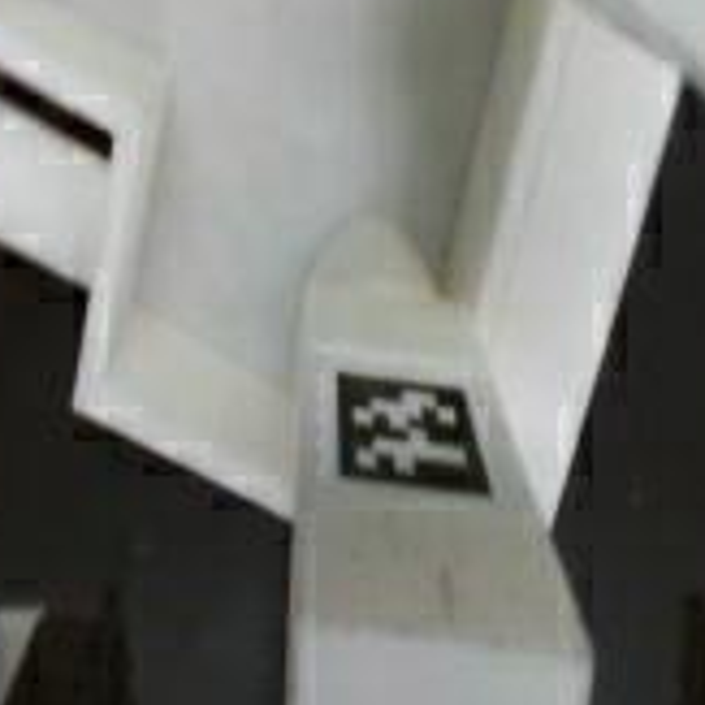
depth reading for the spot at (646, 382): 6.5 in
true distance the spot at (650, 702) to the spot at (166, 136): 5.8 in
the spot at (538, 477) distance from lens: 5.3 in
distance between the spot at (62, 209) and the spot at (304, 659): 3.3 in
farthest of the spot at (62, 209) and the spot at (304, 659): the spot at (62, 209)
the spot at (84, 512) distance to camera: 6.4 in
